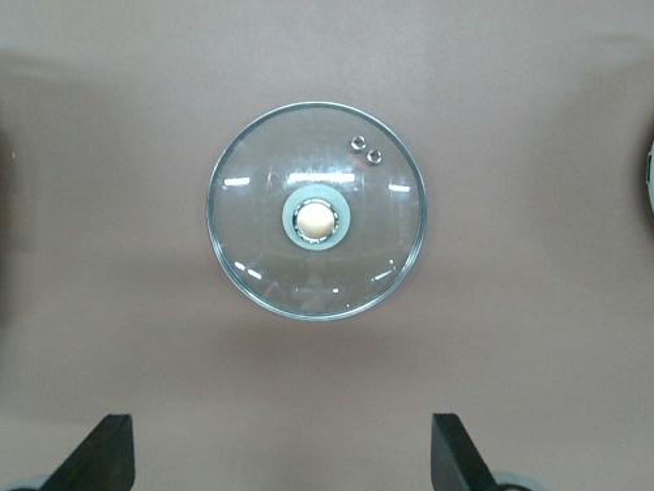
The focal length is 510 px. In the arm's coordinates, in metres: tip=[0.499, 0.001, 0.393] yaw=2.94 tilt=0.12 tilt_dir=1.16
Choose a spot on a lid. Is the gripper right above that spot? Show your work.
Lid: pixel (316, 196)
Going straight down, the gripper lands at: (314, 225)
Offset right in the image ≈ 0.003 m
Offset up in the image ≈ 0.026 m
Image right, in the arm's axes = (cos(yaw), sin(yaw)) = (cos(2.94), sin(2.94)) = (-0.980, 0.200)
Image up, in the arm's axes = (-sin(yaw), cos(yaw)) = (-0.200, -0.980)
Move = offset right × image right + offset up × image up = 0.003 × (-0.980, 0.200) + 0.026 × (-0.200, -0.980) = (-0.008, -0.025) m
New position = tip + move = (0.499, 0.001) + (-0.008, -0.025) = (0.491, -0.024) m
Distance to move = √((-0.008)² + (-0.025)²) = 0.026 m
Lined up (within 0.02 m)? 0.026 ≥ 0.02, so no
